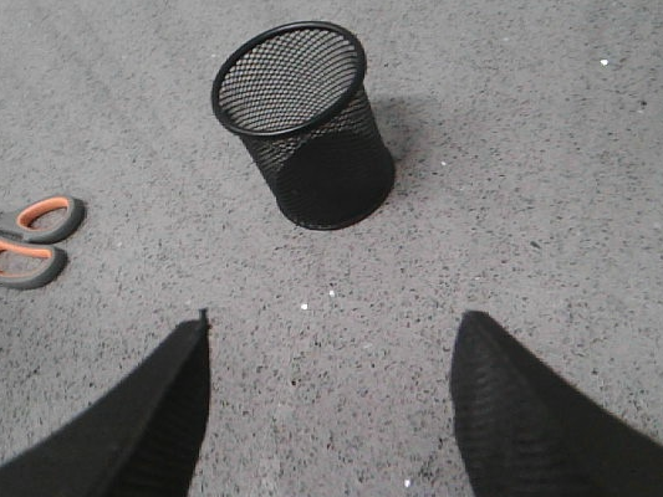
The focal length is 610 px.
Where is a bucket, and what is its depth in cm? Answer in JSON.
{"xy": [307, 128], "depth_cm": 30.4}
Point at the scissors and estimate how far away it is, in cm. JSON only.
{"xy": [20, 239], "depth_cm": 45.5}
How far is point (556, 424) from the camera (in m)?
0.075
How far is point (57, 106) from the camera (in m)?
0.543
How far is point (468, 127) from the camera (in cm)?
39.9
